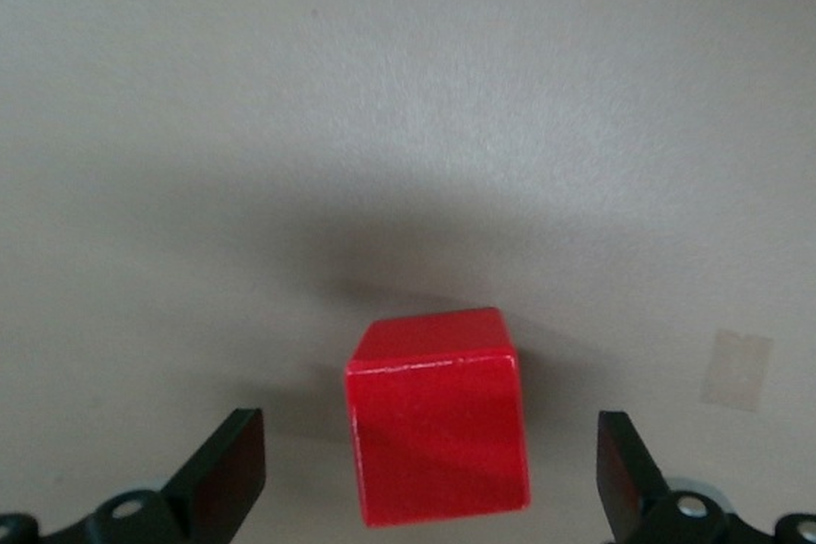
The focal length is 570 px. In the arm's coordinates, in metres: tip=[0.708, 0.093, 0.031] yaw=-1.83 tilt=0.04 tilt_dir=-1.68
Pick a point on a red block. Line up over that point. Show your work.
Red block: pixel (435, 416)
Where the gripper would land: (432, 423)
Error right in the image ≈ 0.001 m
Error up in the image ≈ 0.002 m
Image right, in the arm's axes = (cos(yaw), sin(yaw)) = (cos(-1.83), sin(-1.83)) = (-0.256, -0.967)
Image up, in the arm's axes = (-sin(yaw), cos(yaw)) = (0.967, -0.256)
Move = error right × image right + error up × image up = 0.001 × (-0.256, -0.967) + 0.002 × (0.967, -0.256) = (0.002, -0.001) m
New position = tip + move = (0.708, 0.093) + (0.002, -0.001) = (0.710, 0.092) m
Distance to move = √(0.002² + (-0.001)²) = 0.002 m
Already lined up (within 0.02 m)? 0.002 < 0.02, so yes
